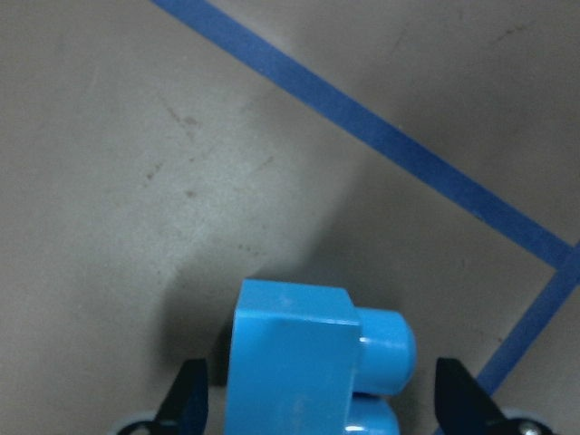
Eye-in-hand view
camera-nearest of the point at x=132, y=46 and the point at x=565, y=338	point at x=132, y=46
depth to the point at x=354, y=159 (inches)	5.7
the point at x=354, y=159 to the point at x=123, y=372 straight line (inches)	4.5
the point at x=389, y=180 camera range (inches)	5.7
